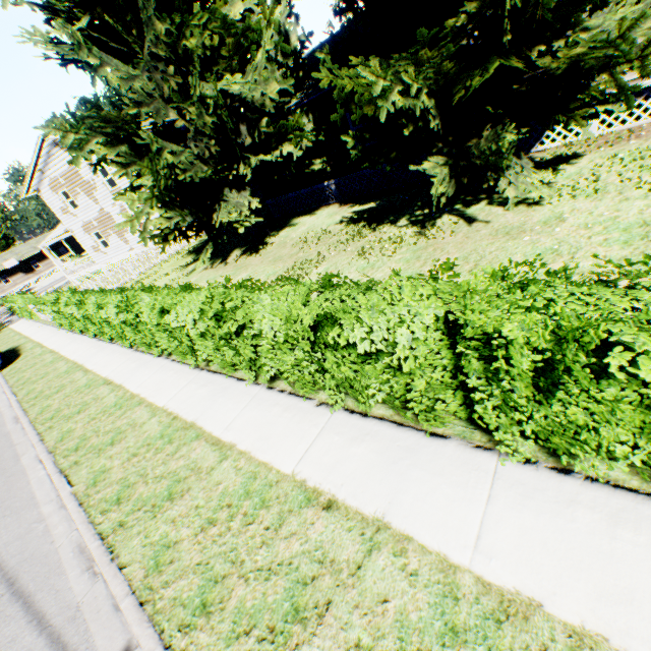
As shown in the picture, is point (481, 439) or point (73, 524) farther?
point (73, 524)

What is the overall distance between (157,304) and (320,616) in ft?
21.7

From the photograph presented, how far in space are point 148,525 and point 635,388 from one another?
18.4 ft

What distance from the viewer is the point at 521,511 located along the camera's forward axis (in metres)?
2.95

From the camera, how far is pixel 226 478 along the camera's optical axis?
4.60 meters

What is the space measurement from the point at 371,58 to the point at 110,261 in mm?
30540

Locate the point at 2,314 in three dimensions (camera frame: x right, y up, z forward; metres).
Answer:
(-36.68, 1.21, 36.97)

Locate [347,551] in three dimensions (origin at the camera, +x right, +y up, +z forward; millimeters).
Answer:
(217, -2248, 3232)

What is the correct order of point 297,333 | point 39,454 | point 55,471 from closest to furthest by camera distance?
point 297,333 → point 55,471 → point 39,454

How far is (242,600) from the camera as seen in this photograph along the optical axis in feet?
10.7

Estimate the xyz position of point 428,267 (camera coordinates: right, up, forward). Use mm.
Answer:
(2363, 1339, 7449)

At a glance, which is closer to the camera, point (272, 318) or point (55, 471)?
point (272, 318)

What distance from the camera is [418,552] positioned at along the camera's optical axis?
2.99m

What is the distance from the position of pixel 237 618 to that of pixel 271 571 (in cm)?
47

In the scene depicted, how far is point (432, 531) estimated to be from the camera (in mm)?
3092

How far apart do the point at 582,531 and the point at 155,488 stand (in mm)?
5327

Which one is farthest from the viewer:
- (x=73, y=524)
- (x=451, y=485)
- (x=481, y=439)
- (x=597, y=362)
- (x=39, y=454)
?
(x=39, y=454)

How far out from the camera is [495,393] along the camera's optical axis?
3055 mm

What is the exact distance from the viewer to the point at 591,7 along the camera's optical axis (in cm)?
696

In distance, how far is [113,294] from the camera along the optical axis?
10.6 meters

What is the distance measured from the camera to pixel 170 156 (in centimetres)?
1125

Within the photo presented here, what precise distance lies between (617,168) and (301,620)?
10.7m

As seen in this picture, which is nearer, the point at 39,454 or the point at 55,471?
the point at 55,471
